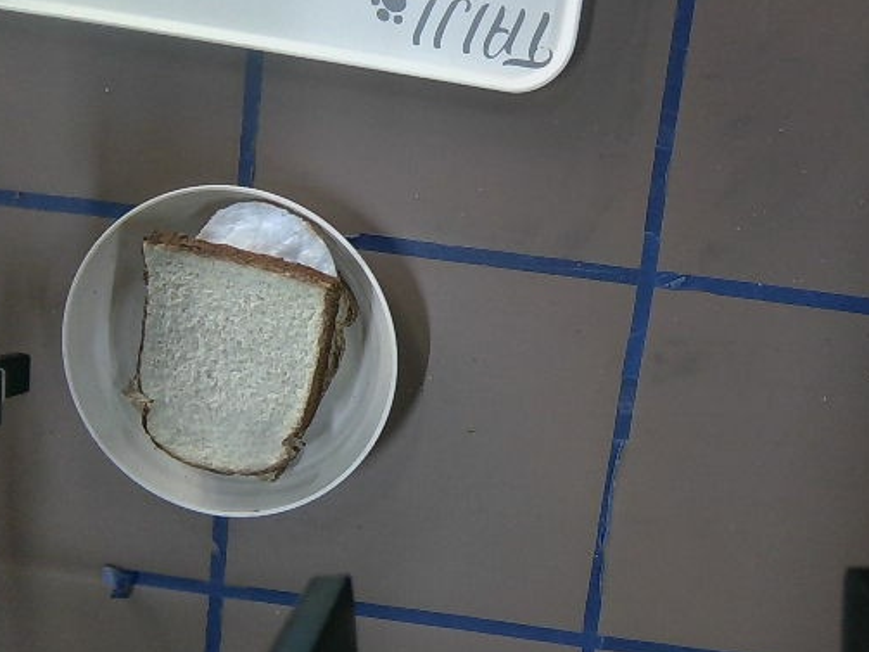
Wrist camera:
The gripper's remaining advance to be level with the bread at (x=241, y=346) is 30.9cm.
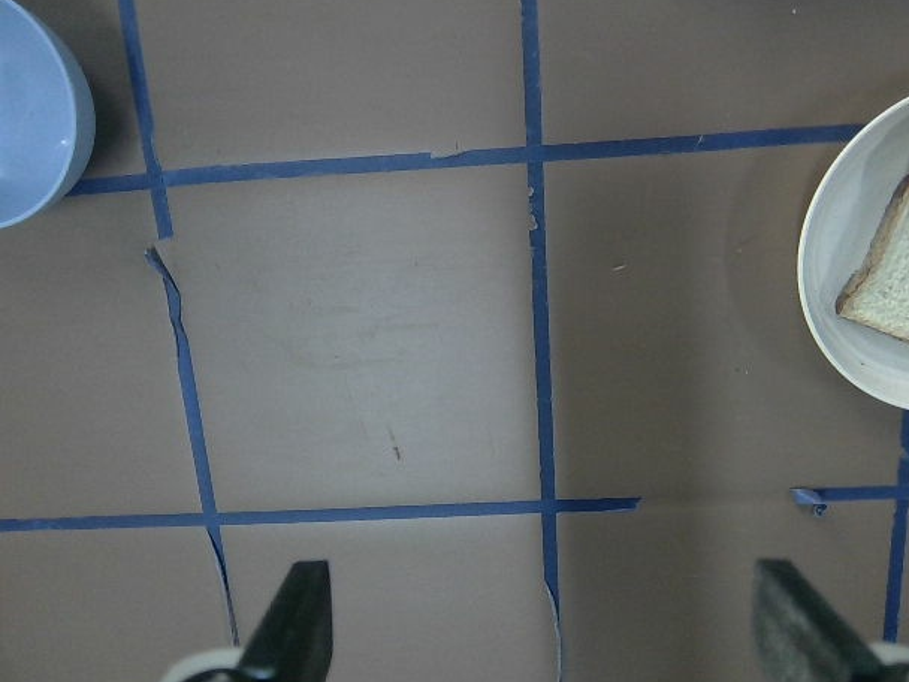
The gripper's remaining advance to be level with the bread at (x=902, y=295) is 26.9cm.
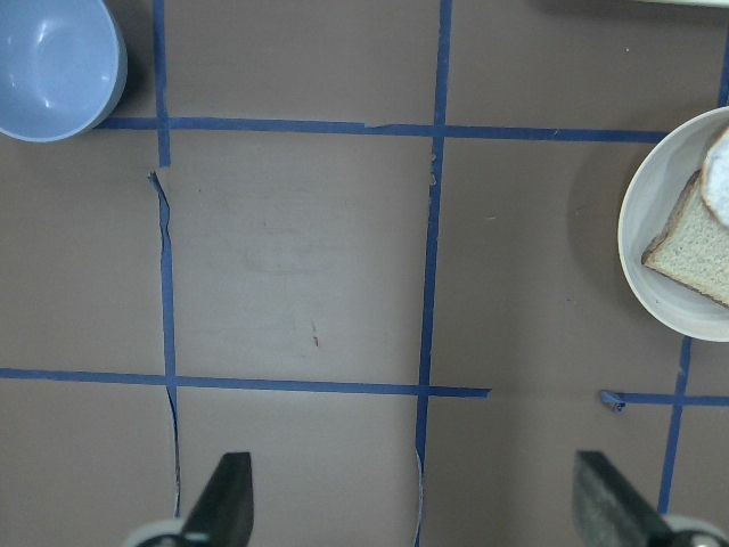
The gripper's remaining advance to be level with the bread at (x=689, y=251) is 30.1cm.
